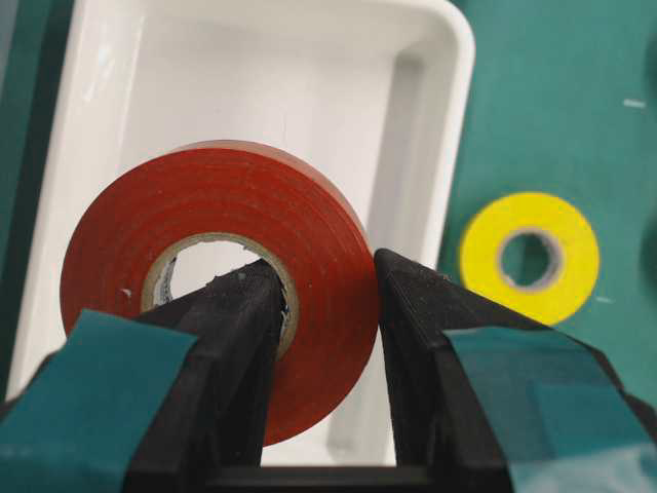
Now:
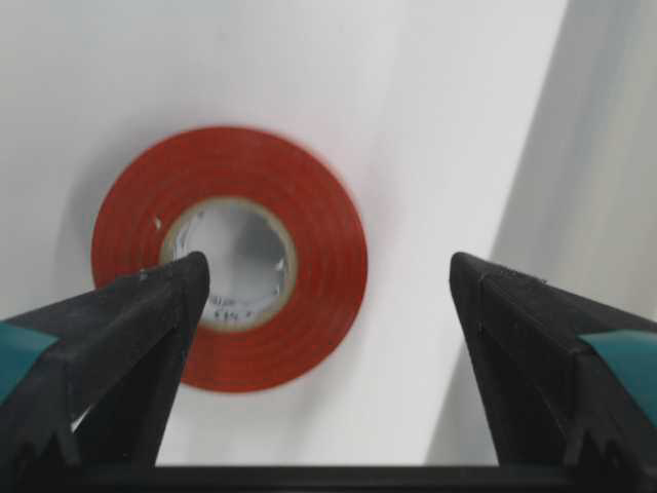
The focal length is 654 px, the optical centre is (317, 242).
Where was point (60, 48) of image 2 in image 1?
hidden
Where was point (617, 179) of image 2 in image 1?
[408, 220]
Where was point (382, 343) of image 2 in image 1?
hidden
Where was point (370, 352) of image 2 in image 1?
hidden
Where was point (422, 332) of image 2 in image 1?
hidden
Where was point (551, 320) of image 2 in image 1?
on the gripper
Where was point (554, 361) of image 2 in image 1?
on the gripper
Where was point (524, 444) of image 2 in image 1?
on the gripper
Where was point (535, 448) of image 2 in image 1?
on the gripper
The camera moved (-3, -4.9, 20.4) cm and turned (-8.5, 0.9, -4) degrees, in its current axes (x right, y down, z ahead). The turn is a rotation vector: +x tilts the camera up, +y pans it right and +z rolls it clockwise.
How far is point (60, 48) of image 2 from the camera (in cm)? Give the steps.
Match in image 1: hidden, so can't triangulate
Estimated depth ~ 18.1 cm
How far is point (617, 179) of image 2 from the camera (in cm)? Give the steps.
Match in image 1: (408, 220)
Lens distortion: small
Without the rotation = (408, 220) rotated by (8.5, -0.9, 4) degrees = (404, 128)
Shift in x = 404 - 617 = -213 px
Pixels from centre = 404 - 317 = 87 px
Depth = (focal length * move right - pixels from centre * move ahead) / shift = (654 * (-3) - 87 * 20.4) / (-213) = (-1962 - 1774.8) / (-213) = -3736.8 / (-213) = 17.5 cm
